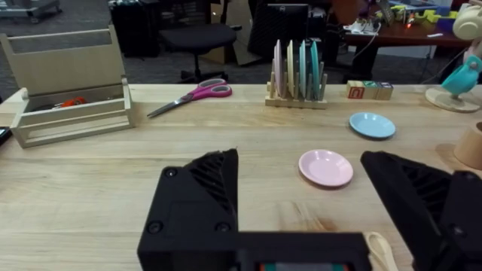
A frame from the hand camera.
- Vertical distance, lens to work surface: 29.3 cm
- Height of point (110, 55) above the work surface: 9.9 cm
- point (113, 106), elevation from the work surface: 3.2 cm
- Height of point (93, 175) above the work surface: 0.0 cm
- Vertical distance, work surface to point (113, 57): 9.4 cm
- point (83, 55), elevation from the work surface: 10.5 cm
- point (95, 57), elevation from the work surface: 9.9 cm
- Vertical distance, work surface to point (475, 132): 5.3 cm
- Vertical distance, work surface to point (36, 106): 2.4 cm
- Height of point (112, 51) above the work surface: 10.6 cm
